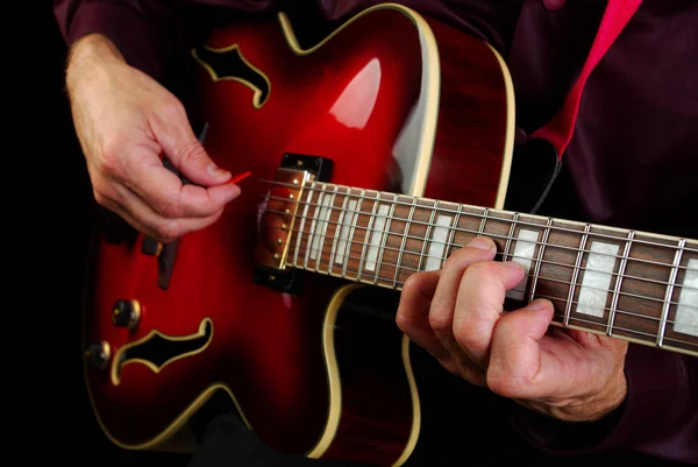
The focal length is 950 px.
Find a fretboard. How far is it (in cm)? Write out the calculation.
Position in the image: (542, 245)
Opposite edges: (284, 224), (696, 297)
Size in pixels = √((696 - 284)² + (297 - 224)²) = 418 px
True size ≈ 25.0 cm
Distance from the camera = focal length · true size / size in pixels = 950 · 25.0 / 418 = 56.8 cm
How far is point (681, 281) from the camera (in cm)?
52.3
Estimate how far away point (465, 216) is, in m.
0.605
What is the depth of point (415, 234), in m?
0.633
